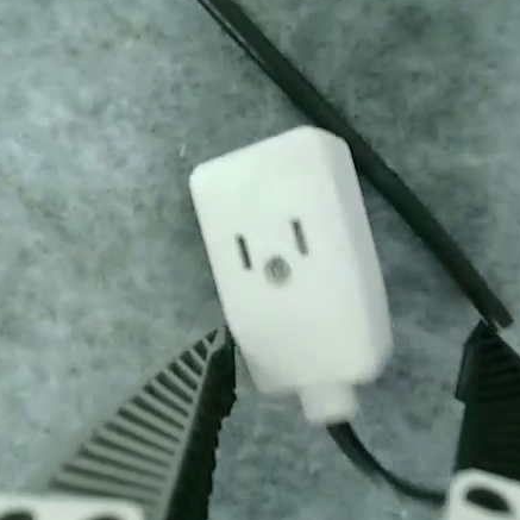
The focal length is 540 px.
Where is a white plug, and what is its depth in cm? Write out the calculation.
Position in the image: (286, 227)
Edges: (221, 301), (377, 259)
Size in the image = sqrt((377 - 221)**2 + (301 - 259)**2) = 162 px
Physical size ~ 3.5 cm
Depth = focal length * physical size / size in the image = 540 * 3.5 / 162 = 11.7 cm
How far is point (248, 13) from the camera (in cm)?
11.5
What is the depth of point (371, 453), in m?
0.153
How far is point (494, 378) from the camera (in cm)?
10.5
